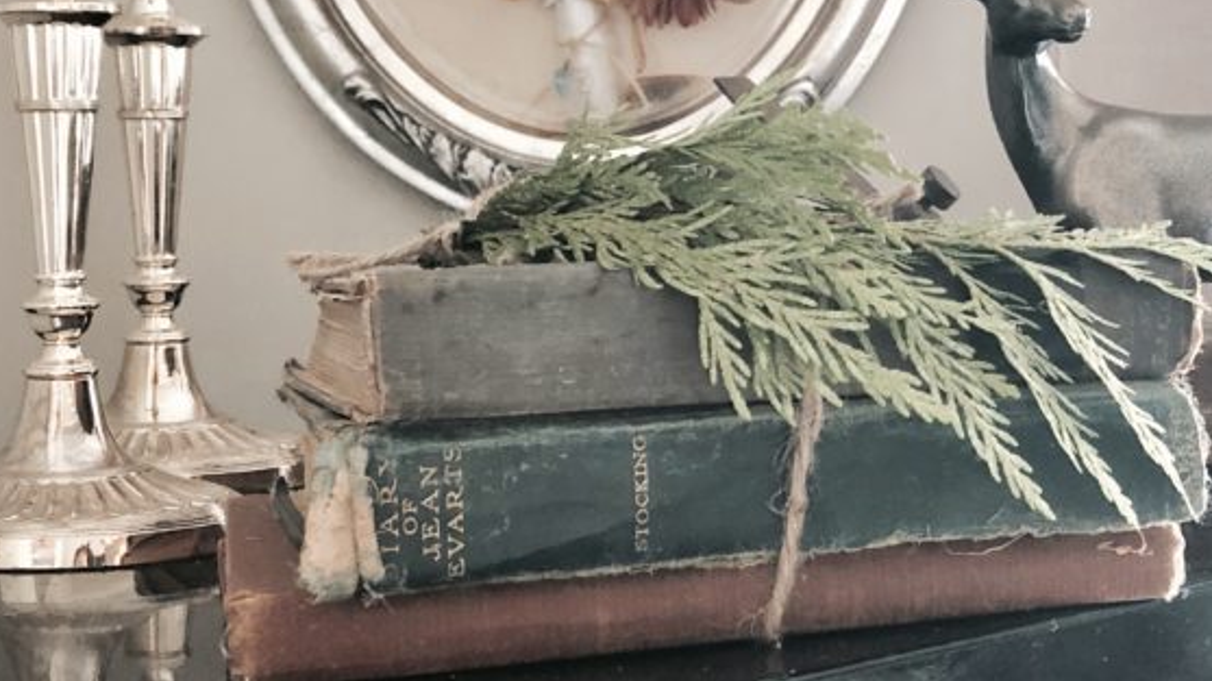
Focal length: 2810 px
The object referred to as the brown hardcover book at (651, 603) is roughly 8 in long.
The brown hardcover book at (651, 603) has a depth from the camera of 23 in.
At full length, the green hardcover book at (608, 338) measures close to 7 in.
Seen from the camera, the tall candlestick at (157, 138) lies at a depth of 30 in.
